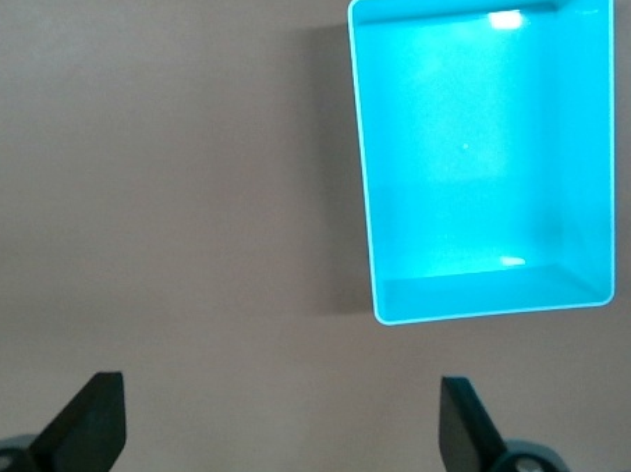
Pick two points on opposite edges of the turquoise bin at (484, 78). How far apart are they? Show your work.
Physical size: about 25.1 cm
Opposite edges: (360, 159), (613, 137)
Size in the image = sqrt((613 - 360)^2 + (159 - 137)^2) = 254 px
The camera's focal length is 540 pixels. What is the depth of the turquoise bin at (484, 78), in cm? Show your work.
Depth = focal length * physical size / size in the image = 540 * 25.1 / 254 = 53.4 cm
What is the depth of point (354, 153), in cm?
61.0
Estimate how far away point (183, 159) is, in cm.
61.6
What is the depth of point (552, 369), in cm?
64.8
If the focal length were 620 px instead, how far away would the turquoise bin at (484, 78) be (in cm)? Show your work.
Depth = focal length * physical size / size in the image = 620 * 25.1 / 254 = 61.3 cm
